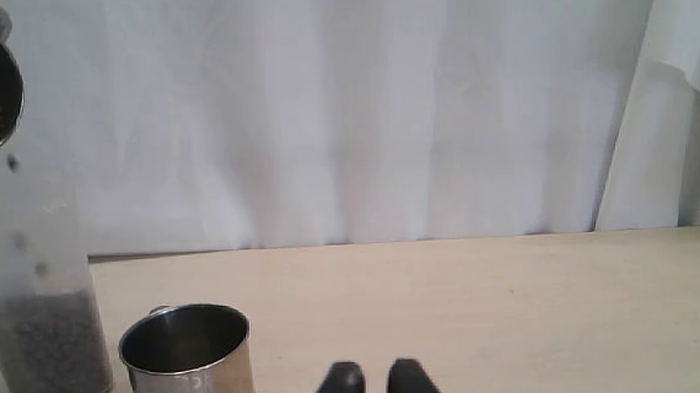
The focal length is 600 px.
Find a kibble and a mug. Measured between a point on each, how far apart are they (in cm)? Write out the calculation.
Kibble: at (46, 337), depth ≈ 41.8 cm
Mug: at (186, 355), depth ≈ 44.2 cm
Gap across the image ≈ 9.0 cm
Depth gap = 44.2 - 41.8 = 2.4 cm
Distance = √(gap across the image² + depth gap²) = √(9.0² + 2.4²) = 9.3 cm
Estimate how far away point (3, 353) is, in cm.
42.7
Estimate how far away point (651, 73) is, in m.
0.66
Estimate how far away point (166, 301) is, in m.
0.61
